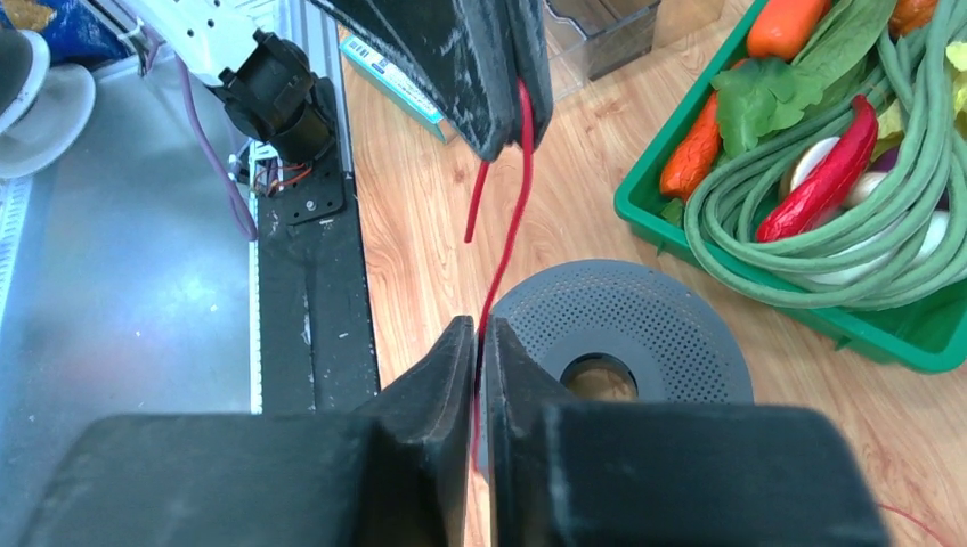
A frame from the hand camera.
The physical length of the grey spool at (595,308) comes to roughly 6.8 inches.
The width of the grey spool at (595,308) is 3.1 inches.
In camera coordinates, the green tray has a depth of 12.6 inches.
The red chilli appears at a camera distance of 13.7 inches.
